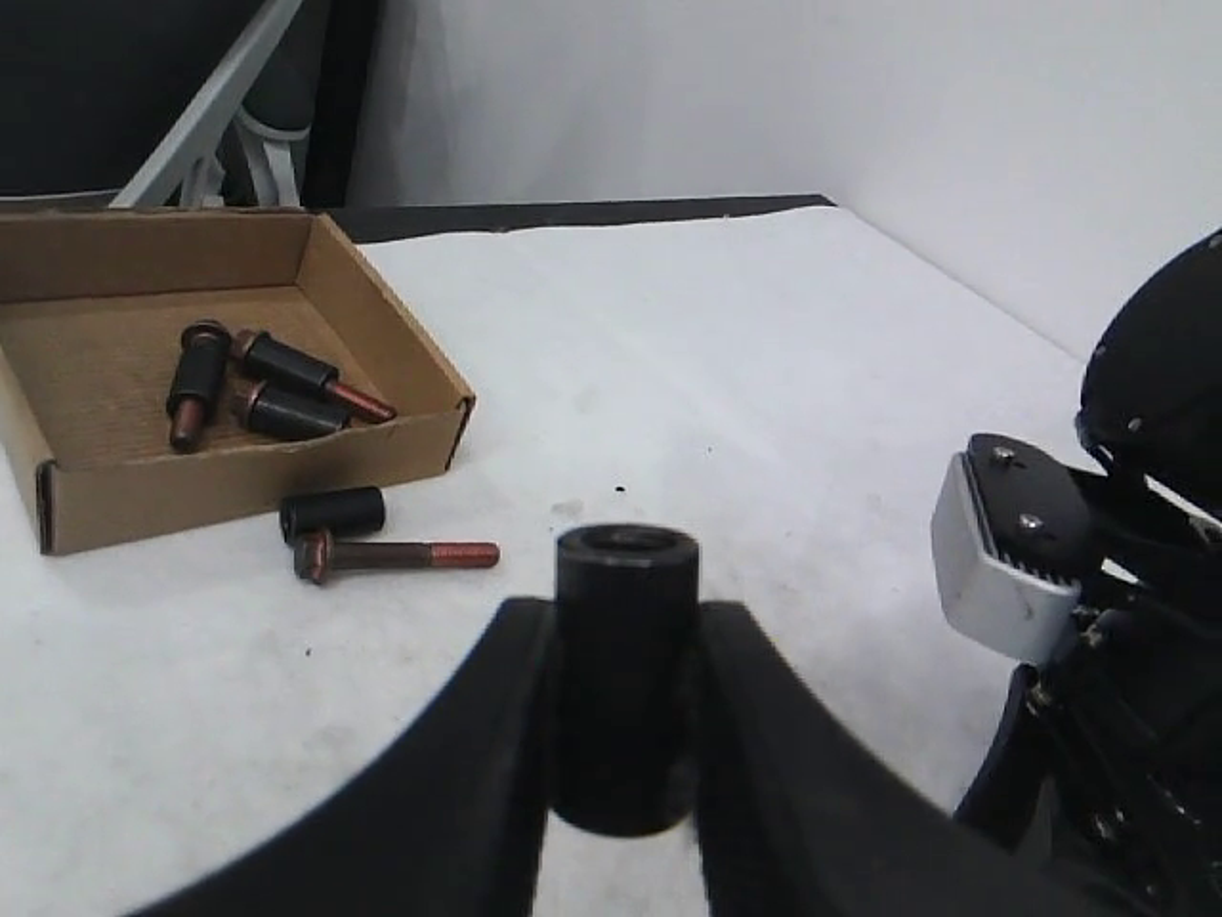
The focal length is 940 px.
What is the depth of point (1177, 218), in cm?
65.7
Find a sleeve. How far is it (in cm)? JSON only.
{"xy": [627, 574], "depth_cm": 10.6}
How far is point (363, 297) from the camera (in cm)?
43.0
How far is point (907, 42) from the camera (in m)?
0.776
